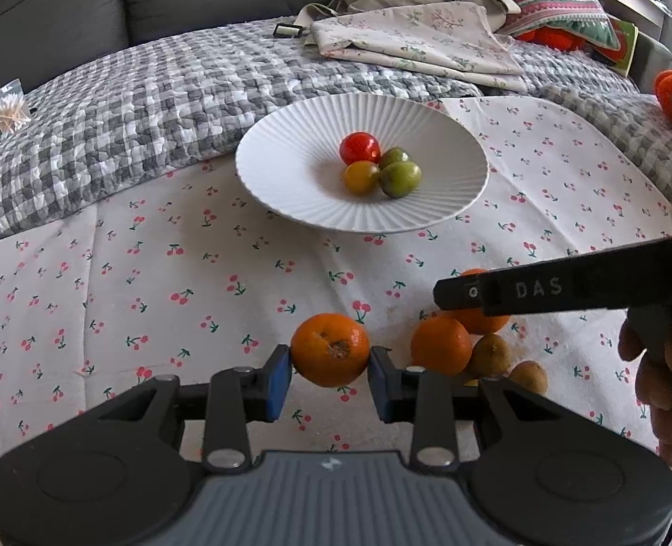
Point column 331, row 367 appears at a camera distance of 5.3 inches.
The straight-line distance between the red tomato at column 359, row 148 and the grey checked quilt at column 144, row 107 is 9.5 inches.
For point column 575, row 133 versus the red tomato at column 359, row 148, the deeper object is point column 575, row 133.
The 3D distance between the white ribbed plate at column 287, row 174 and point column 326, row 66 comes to 7.5 inches.
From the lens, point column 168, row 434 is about 2.7 inches away.
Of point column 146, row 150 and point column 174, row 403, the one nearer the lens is point column 174, row 403.
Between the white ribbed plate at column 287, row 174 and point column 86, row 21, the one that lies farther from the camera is point column 86, row 21.
